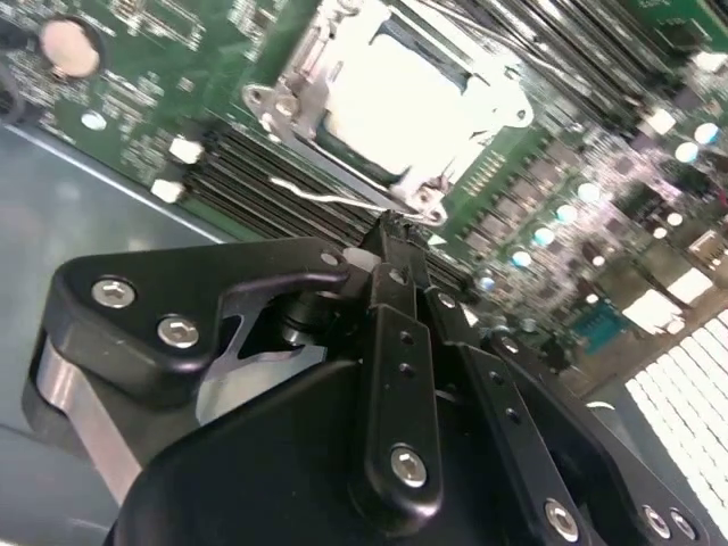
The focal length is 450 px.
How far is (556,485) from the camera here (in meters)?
0.071

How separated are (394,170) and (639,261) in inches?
5.12

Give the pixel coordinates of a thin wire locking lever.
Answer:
(327,199)

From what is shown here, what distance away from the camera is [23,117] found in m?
0.184

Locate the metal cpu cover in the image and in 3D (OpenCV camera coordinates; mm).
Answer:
[294,101], at (-27, -67, 178)

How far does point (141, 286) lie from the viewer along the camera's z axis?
0.243 feet

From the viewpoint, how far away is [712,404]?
7.04 inches

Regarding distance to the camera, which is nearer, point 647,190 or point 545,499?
point 545,499

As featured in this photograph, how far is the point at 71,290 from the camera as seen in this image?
0.217 feet

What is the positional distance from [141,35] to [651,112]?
0.198m

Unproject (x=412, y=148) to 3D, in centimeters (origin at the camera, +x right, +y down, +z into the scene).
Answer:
(2.1, -5.0, 18.6)

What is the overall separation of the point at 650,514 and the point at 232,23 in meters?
0.191

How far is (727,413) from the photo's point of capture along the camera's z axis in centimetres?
17.3

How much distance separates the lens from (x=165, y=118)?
7.38 inches

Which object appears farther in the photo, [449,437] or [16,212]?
[16,212]

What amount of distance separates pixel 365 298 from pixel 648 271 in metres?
0.165

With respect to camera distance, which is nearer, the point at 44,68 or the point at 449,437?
the point at 449,437

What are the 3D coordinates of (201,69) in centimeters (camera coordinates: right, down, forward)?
(-6.3, -7.9, 17.7)

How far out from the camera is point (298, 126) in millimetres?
183
